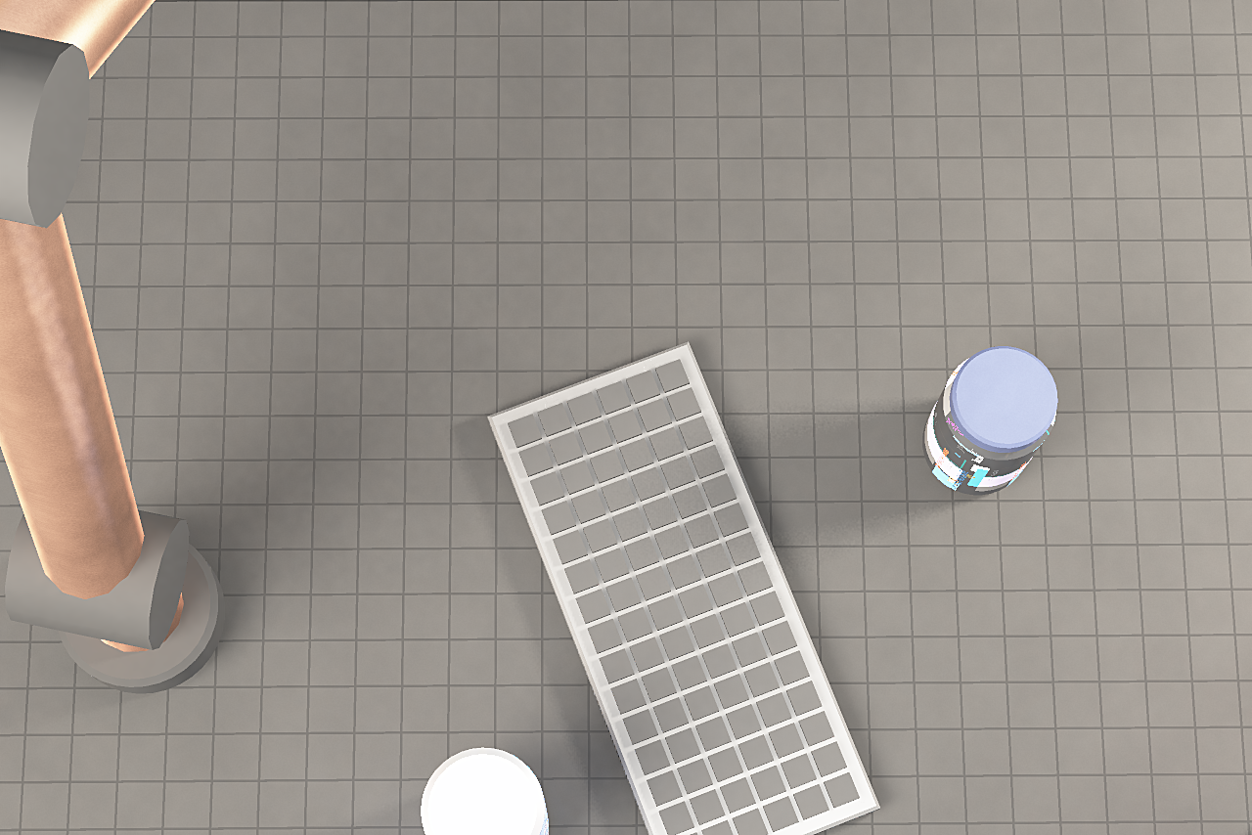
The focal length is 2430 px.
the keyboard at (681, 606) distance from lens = 1.43 m
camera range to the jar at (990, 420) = 1.35 m
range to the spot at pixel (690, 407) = 1.46 m
